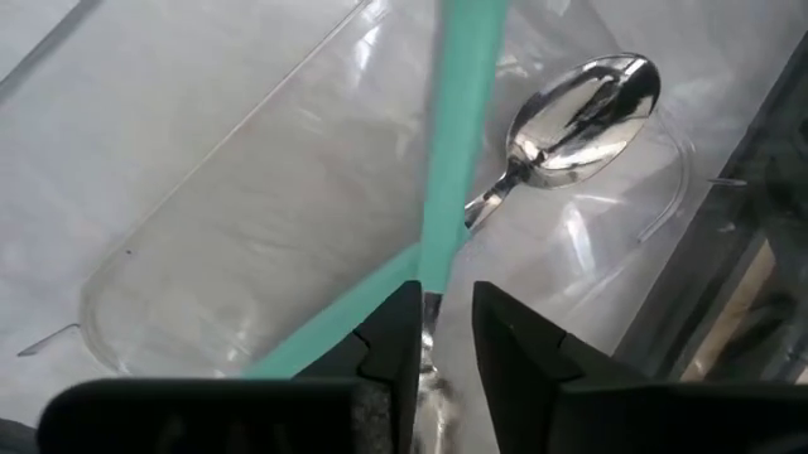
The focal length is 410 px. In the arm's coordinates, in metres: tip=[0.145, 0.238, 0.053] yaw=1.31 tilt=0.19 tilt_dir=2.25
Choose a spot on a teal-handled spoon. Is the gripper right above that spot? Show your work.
Teal-handled spoon: at (457, 140)
Where the gripper would land: (419, 251)
Gap right in the image ~ 0.014 m
Gap up in the image ~ 0.042 m
Image right, in the arm's axes = (cos(yaw), sin(yaw)) = (cos(1.31), sin(1.31)) = (0.258, 0.966)
Image up, in the arm's axes = (-sin(yaw), cos(yaw)) = (-0.966, 0.258)
Move = gap right * image right + gap up * image up = 0.014 * (0.258, 0.966) + 0.042 * (-0.966, 0.258) = (-0.037, 0.024) m
Goal = tip + move = (0.145, 0.238) + (-0.037, 0.024) = (0.108, 0.262) m
Distance to move = sqrt((-0.037)**2 + 0.024**2) = 0.044 m
Lined up (within 0.02 m)? 0.044 >= 0.02, so no
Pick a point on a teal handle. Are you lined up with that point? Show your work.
Teal handle: at (466, 101)
Where the gripper would land: (419, 251)
Gap right in the image ~ 0.017 m
Gap up in the image ~ 0.056 m
Image right, in the arm's axes = (cos(yaw), sin(yaw)) = (cos(1.31), sin(1.31)) = (0.258, 0.966)
Image up, in the arm's axes = (-sin(yaw), cos(yaw)) = (-0.966, 0.258)
Move = gap right * image right + gap up * image up = 0.017 * (0.258, 0.966) + 0.056 * (-0.966, 0.258) = (-0.050, 0.031) m
Goal = tip + move = (0.145, 0.238) + (-0.050, 0.031) = (0.095, 0.269) m
Distance to move = sqrt((-0.050)**2 + 0.031**2) = 0.059 m
Lined up (within 0.02 m)? 0.059 >= 0.02, so no
